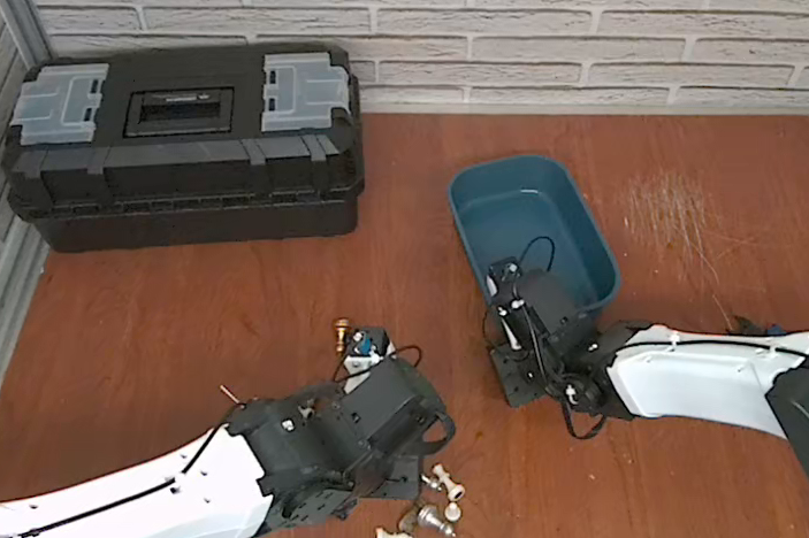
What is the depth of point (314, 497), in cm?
56.3
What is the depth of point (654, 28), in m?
1.16
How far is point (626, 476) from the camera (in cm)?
89.6
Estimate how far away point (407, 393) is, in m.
0.61
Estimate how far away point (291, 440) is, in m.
0.58
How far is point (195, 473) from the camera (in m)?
0.53
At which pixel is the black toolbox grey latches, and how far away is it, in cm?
(216, 145), 95.4 cm
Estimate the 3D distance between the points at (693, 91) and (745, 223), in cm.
24.1
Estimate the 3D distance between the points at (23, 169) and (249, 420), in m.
0.52
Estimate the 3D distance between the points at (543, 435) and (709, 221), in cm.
38.5
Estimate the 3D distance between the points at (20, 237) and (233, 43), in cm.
39.4
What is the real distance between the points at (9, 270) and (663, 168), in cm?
89.8
